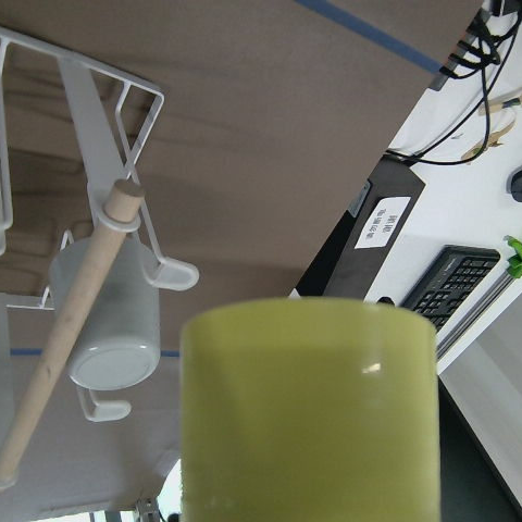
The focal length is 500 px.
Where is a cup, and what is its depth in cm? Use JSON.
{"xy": [311, 394], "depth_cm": 11.3}
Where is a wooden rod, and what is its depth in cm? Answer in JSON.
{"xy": [124, 198], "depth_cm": 20.9}
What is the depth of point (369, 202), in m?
0.59
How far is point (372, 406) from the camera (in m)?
0.12
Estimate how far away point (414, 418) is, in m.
0.12
